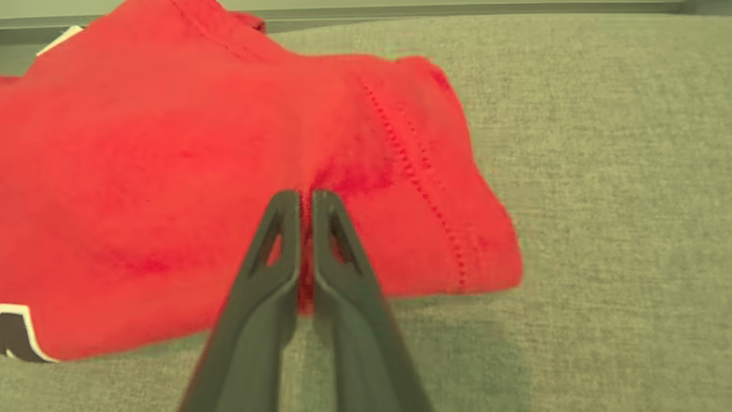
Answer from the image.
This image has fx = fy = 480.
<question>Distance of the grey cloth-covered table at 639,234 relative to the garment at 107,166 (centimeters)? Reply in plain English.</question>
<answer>The Euclidean distance from the garment at 107,166 to the grey cloth-covered table at 639,234 measures 16.1 centimeters.</answer>
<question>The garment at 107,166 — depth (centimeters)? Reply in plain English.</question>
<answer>As far as I can tell, the garment at 107,166 is 14.3 centimeters from the camera.</answer>
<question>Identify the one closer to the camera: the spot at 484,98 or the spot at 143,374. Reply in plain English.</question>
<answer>Looking at the spot at 484,98 and the spot at 143,374, what sits nearer the lens is the spot at 143,374.</answer>
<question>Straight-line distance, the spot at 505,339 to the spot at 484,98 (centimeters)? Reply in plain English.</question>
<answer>Going straight from the spot at 505,339 to the spot at 484,98 covers 8.1 centimeters.</answer>
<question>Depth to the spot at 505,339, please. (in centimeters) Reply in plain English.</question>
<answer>Along the camera's viewing axis, the spot at 505,339 is 13.5 centimeters out.</answer>
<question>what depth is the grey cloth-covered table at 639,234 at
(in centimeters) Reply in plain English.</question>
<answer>The distance between the camera and the grey cloth-covered table at 639,234 comes out to 14.6 centimeters.</answer>
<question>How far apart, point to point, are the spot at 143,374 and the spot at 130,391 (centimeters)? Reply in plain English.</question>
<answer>Straight-line distance, the spot at 143,374 to the spot at 130,391: 0.6 centimeters.</answer>
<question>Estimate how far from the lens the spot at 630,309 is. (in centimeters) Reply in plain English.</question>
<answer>The range from the camera to the spot at 630,309 is 13.7 centimeters.</answer>
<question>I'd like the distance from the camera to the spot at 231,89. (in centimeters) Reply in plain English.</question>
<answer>The image puts the spot at 231,89 at a depth of 15.3 centimeters.</answer>
